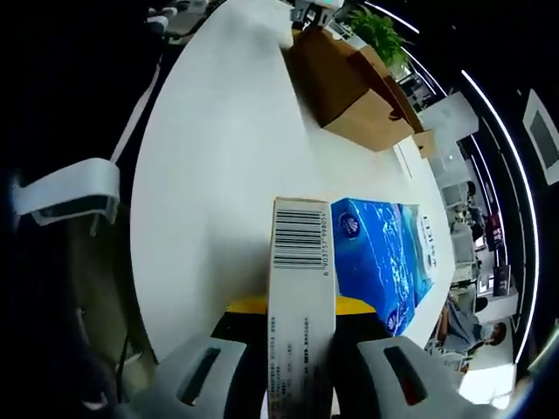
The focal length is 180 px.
Is it the case that the white table at pixel <218, 158> is closer to the camera than the spot at <166, 327>? Answer yes or no.
No
Camera-wise, the blue soft tissue pack at pixel <384, 253> or the shoe box at pixel <350, 87>, which is closer?
blue soft tissue pack
Let me know the depth of the barcode at pixel <300, 262>. Use cm.
7.4
The white table at pixel <218, 158> is how far from the barcode at pixel <300, 262>? Use cm.
11.3
Let me know the depth of the spot at <327, 265>. Use cm.
7.4
Tell me the distance between the camera and the spot at <194, 314>. Use cm.
9.7
